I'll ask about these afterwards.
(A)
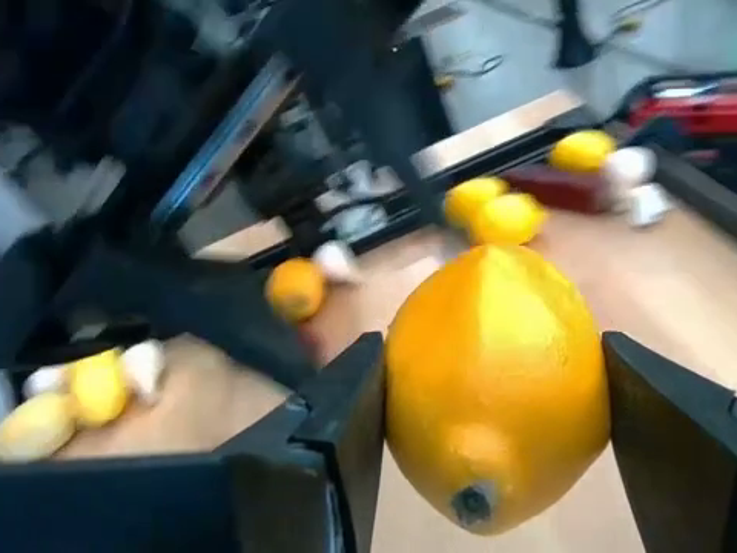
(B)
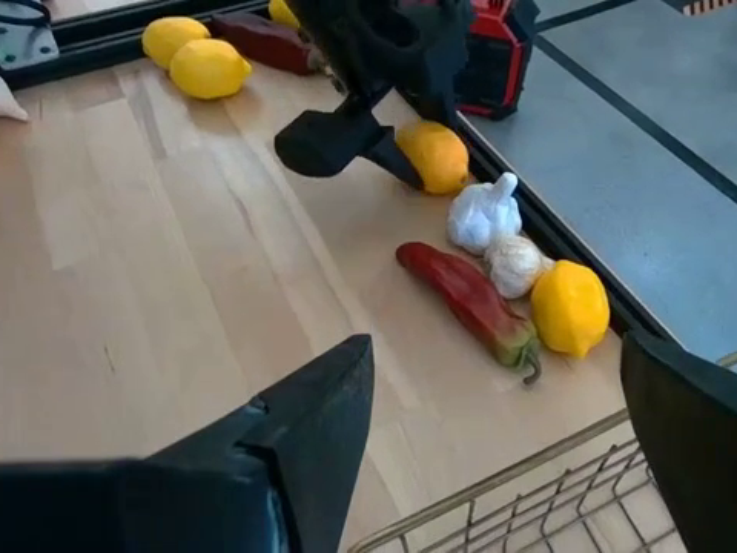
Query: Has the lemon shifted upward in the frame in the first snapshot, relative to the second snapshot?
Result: no
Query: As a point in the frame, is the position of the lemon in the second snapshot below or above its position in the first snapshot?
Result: above
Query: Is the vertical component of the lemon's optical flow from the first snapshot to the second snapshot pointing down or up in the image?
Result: up
